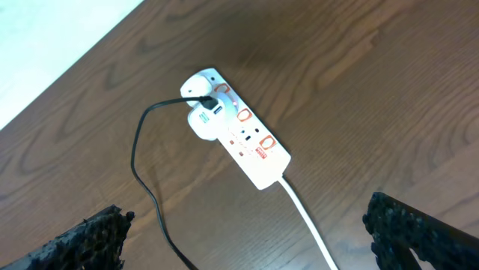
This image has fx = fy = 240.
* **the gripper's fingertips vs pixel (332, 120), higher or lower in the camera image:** lower
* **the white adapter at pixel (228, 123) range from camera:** 13.9 inches
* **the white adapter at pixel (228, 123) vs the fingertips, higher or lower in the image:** higher
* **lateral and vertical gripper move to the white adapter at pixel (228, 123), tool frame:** 0.6 inches left, then 2.4 inches down
